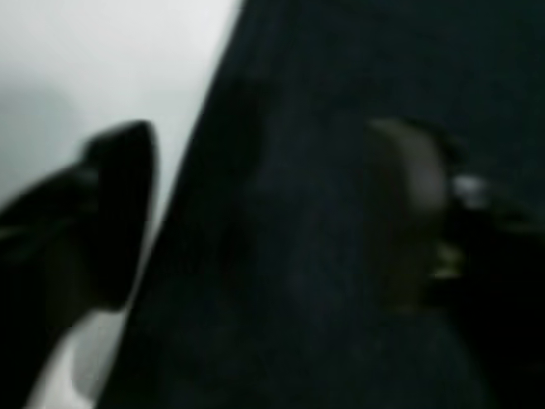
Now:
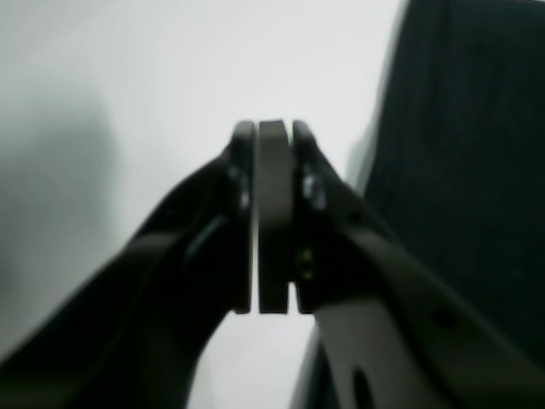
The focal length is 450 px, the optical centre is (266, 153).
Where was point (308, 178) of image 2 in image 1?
on the gripper
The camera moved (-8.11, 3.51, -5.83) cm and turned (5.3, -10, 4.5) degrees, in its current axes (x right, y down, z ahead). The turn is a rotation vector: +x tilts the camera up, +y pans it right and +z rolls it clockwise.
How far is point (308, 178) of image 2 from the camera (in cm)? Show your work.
Same point in image 1: it moves with the camera, so can't triangulate
Estimated depth ≈ 9.9 cm
